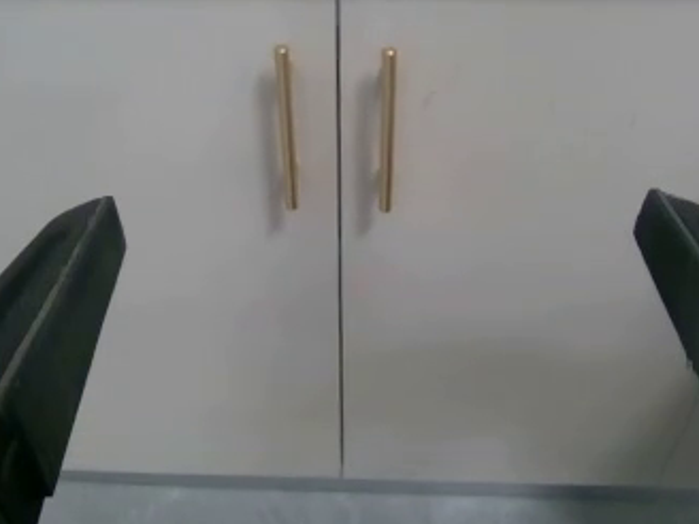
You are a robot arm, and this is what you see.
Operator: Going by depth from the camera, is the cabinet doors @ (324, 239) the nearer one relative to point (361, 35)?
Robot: Nope
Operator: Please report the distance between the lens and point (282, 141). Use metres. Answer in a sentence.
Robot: In this image, the depth of point (282, 141) is roughly 0.509 metres.
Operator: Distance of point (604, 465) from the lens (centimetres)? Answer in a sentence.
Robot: The estimated depth of point (604, 465) from the camera is 82.5 centimetres.
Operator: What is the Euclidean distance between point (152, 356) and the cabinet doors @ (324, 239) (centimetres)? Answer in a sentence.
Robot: As the crow flies, point (152, 356) to the cabinet doors @ (324, 239) is 23.8 centimetres.
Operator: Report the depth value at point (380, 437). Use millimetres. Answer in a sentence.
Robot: Seen from the camera, point (380, 437) lies at a depth of 803 millimetres.
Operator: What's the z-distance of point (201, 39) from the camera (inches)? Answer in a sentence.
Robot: The distance between the lens and point (201, 39) is 19.2 inches.
